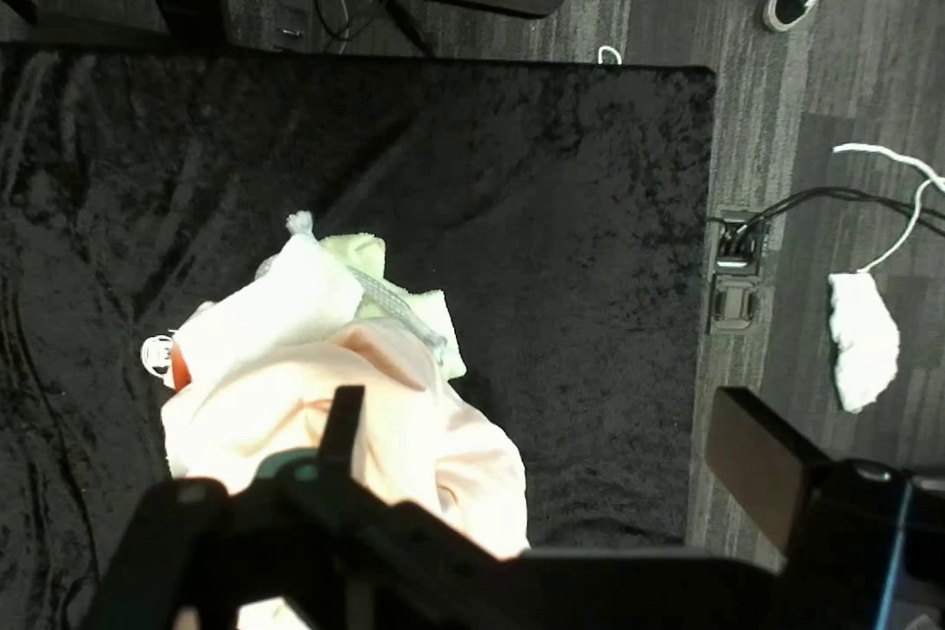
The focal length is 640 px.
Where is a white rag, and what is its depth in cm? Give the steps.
Position in the image: (861, 325)
Edges: (858, 272), (871, 402)
Span in the image = √((871 - 858)² + (402 - 272)²) = 131 px
Real span ≈ 36.7 cm
Depth = focal length × real span / span in the image = 640 × 36.7 / 131 = 179.3 cm
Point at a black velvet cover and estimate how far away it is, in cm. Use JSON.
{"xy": [84, 180], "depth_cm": 44.8}
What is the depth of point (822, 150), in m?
1.619
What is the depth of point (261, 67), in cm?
45.7
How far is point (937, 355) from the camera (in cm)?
181.7
